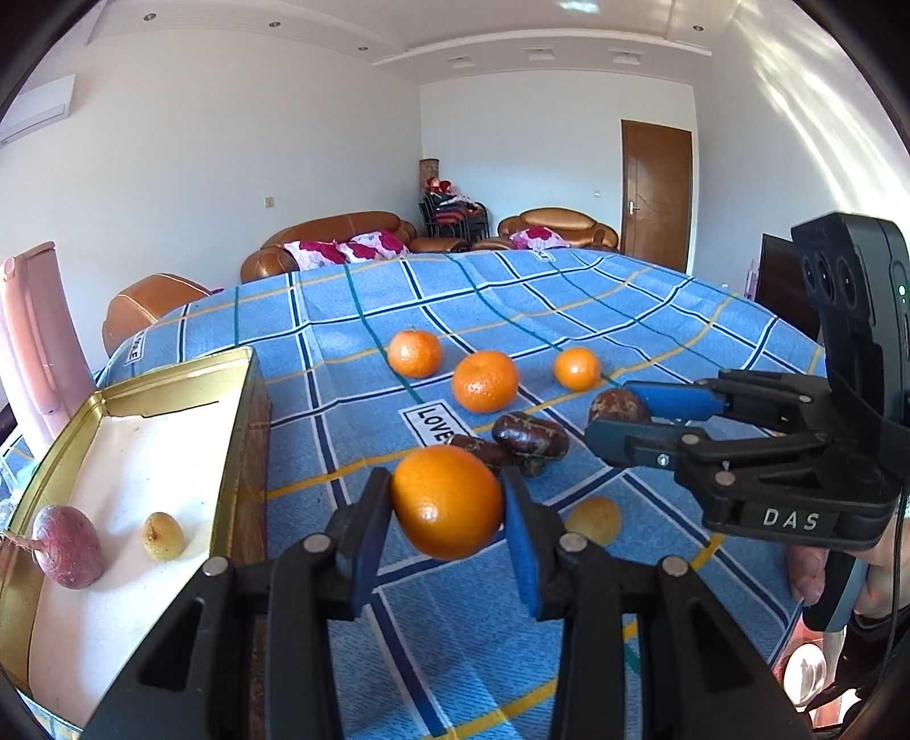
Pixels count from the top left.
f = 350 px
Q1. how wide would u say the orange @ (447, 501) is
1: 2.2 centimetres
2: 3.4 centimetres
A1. 2

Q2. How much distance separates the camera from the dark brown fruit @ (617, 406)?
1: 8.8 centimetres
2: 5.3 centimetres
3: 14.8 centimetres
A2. 3

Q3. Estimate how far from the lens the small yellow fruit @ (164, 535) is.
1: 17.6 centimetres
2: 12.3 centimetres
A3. 2

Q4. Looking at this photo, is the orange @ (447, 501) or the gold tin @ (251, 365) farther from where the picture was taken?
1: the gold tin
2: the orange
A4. 1

